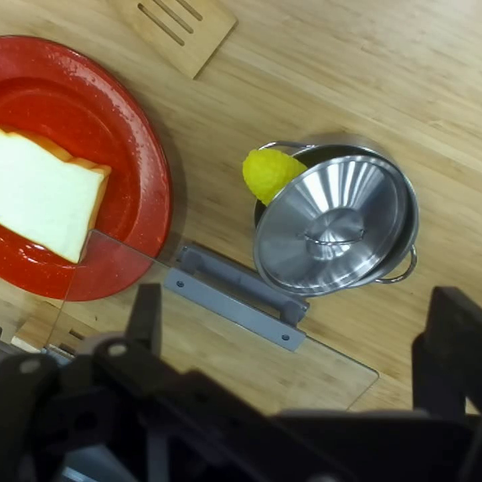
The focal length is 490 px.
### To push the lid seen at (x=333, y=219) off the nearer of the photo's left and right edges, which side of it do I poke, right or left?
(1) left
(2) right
1

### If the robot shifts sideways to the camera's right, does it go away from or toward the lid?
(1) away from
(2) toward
2

